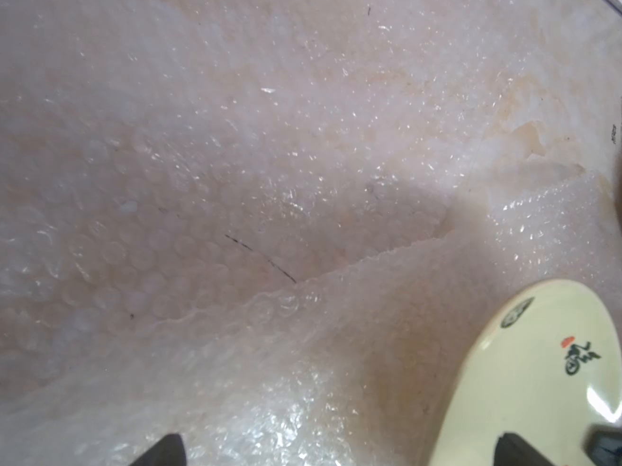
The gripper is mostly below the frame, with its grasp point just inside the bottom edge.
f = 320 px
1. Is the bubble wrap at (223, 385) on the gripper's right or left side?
left
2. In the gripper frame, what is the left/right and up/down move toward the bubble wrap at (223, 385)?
5.4cm left and 2.4cm down
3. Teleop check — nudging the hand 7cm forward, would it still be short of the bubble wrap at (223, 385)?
nope
